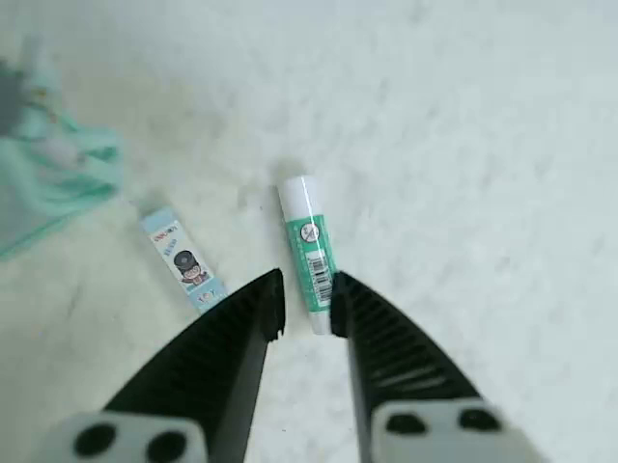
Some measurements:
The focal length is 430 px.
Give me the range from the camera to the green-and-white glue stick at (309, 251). 22.7 centimeters
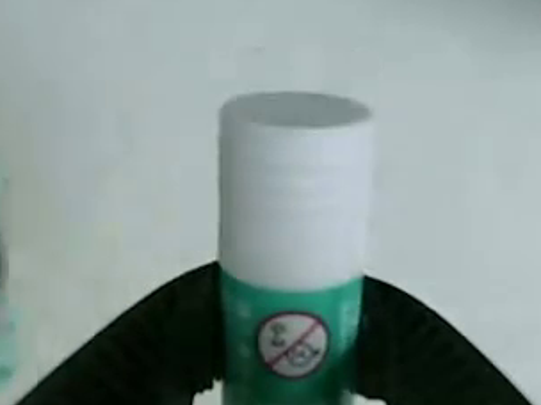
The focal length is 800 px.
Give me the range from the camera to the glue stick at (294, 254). 12.0 centimeters
